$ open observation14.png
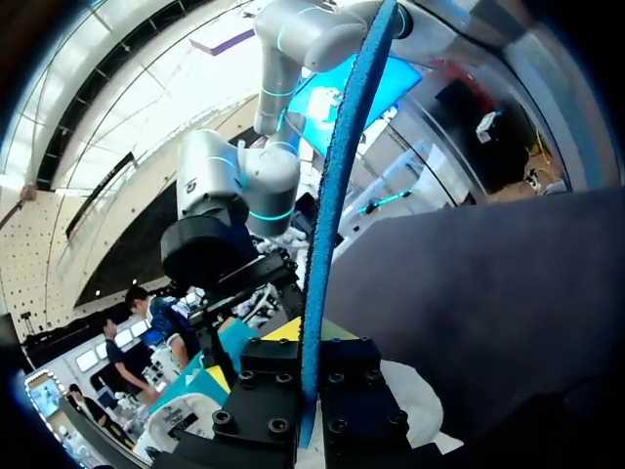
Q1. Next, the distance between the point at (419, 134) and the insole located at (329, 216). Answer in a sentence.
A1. It's about 281.1 centimeters.

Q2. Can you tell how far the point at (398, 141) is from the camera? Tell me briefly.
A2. Close to 307.3 centimeters.

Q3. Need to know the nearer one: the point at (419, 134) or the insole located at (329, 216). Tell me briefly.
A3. The insole located at (329, 216), it seems.

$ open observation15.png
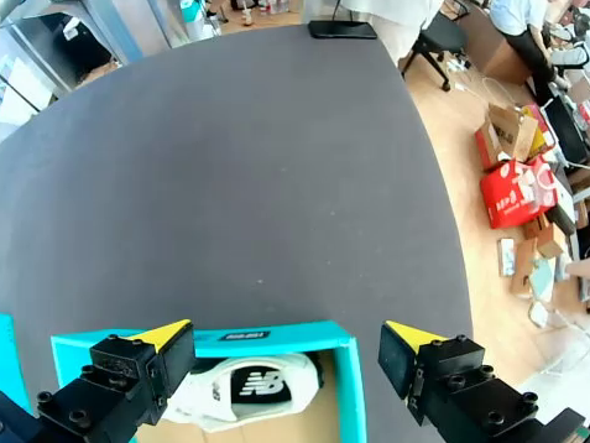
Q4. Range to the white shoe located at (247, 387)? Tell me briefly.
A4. Close to 27.1 centimeters.

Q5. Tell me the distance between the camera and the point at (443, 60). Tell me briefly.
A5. Roughly 146.3 centimeters from the viewpoint.

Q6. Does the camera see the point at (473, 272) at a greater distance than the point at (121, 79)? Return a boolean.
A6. True

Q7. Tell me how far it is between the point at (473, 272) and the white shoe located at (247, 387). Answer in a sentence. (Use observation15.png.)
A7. It's about 128.1 centimeters.

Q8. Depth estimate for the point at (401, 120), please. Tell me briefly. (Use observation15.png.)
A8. About 43.3 centimeters.

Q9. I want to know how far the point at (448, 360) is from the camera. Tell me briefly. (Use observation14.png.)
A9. 15.0 centimeters, roughly.

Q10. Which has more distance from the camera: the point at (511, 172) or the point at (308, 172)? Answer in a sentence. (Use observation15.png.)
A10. The point at (511, 172) is farther.

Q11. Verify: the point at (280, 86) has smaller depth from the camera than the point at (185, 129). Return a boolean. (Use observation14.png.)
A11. True

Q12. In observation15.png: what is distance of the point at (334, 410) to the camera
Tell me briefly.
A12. Approximately 30.4 centimeters.

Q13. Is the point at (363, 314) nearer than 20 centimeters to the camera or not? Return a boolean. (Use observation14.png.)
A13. False

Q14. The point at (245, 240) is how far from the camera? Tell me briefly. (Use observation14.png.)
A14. Depth: 21.1 centimeters.

